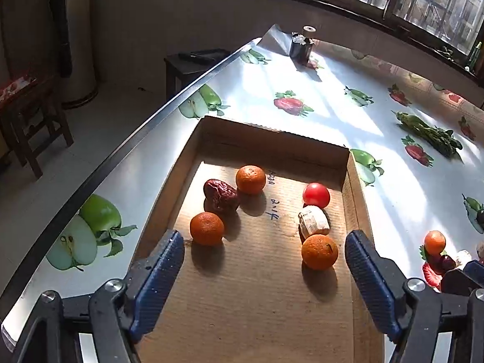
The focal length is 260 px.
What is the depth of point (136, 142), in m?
0.277
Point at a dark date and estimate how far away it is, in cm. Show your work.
Pixel: (224, 198)
Endpoints: (221, 180), (221, 212)
Size in the image = 212 - 180 = 32 px
Physical size: about 3.3 cm
Depth = focal length * physical size / size in the image = 260 * 3.3 / 32 = 26.8 cm
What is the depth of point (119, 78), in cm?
166.0
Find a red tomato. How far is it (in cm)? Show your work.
Pixel: (315, 195)
Endpoints: (303, 192), (330, 197)
Size in the image = sqrt((330 - 303)^2 + (197 - 192)^2) = 27 px
Physical size: about 3.1 cm
Depth = focal length * physical size / size in the image = 260 * 3.1 / 27 = 29.9 cm
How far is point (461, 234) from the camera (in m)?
0.305
